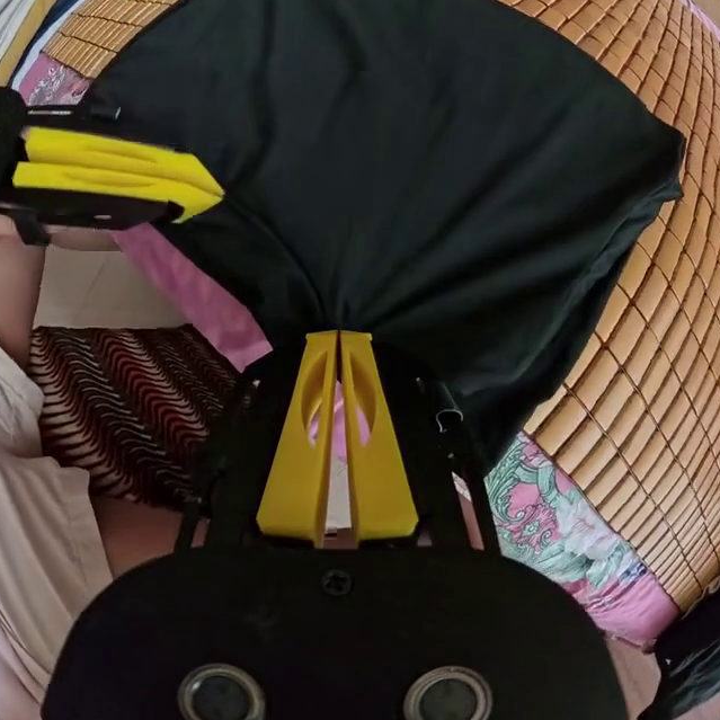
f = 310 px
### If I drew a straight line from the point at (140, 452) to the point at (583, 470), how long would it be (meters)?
~0.392 meters

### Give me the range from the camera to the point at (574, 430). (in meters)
~0.189 meters

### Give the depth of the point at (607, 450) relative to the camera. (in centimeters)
~18.9 centimeters

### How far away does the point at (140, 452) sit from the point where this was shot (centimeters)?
~26.7 centimeters

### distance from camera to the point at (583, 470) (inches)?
~7.6 inches

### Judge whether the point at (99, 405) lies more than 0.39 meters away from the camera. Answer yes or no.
no

